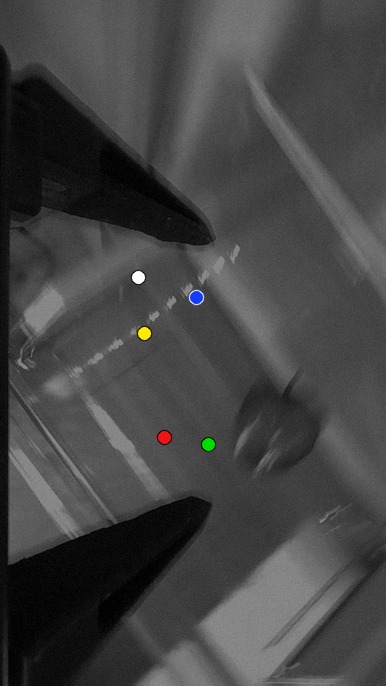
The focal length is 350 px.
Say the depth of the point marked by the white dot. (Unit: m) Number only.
0.393

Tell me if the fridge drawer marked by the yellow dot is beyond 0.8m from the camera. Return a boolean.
False

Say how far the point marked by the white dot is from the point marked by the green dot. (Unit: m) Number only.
0.211

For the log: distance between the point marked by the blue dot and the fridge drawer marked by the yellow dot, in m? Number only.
0.074

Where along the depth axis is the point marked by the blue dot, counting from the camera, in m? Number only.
0.409

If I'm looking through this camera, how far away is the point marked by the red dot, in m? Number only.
0.401

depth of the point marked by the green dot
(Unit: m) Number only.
0.407

